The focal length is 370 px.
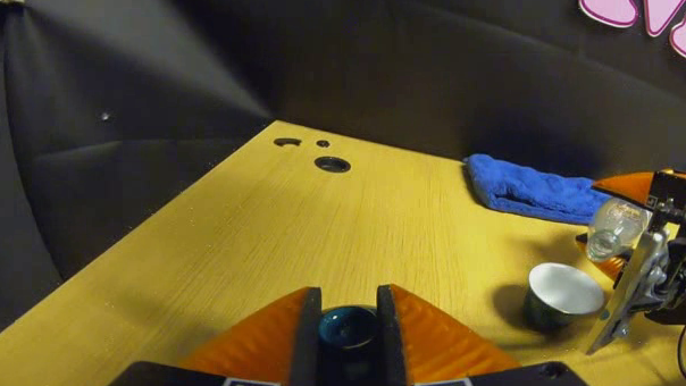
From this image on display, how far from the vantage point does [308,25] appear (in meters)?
0.49

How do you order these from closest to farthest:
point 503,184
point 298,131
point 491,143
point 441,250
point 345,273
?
point 345,273, point 441,250, point 503,184, point 491,143, point 298,131

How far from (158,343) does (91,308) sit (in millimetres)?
64

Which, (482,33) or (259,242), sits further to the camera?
(482,33)

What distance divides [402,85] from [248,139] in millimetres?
301

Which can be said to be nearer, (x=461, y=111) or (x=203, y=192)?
(x=203, y=192)

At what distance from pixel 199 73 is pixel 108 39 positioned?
17.6 cm

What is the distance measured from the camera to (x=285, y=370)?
9.0cm

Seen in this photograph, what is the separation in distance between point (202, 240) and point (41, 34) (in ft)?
1.54

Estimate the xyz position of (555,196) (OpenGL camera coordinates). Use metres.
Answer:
(0.341, -0.022, -0.517)

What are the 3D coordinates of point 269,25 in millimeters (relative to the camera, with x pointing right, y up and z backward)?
(-116, 292, -501)

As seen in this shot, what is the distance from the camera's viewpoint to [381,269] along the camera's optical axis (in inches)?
13.74

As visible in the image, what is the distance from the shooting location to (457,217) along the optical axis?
469 millimetres

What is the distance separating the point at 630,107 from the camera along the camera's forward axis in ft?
1.56

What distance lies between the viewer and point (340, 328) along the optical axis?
12.7 cm

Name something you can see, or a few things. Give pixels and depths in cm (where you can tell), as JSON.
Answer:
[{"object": "open teacup", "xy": [562, 293], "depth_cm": 29.2}, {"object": "dark round teacup lid", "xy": [348, 333], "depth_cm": 12.7}, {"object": "blue cloth", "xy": [528, 187], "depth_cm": 54.0}, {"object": "wooden table", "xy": [250, 242], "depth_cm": 34.6}, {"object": "clear water bottle", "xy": [616, 228]}]

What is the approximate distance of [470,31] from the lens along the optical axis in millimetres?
457

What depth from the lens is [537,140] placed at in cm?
56.0
